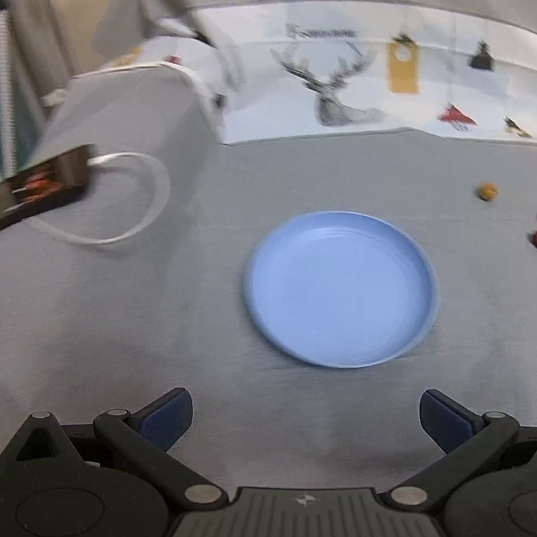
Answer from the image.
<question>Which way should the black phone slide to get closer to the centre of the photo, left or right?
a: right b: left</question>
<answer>a: right</answer>
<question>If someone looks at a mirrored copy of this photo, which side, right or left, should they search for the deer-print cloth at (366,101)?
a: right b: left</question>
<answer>b: left</answer>
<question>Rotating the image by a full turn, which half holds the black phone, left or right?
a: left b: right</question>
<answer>a: left</answer>
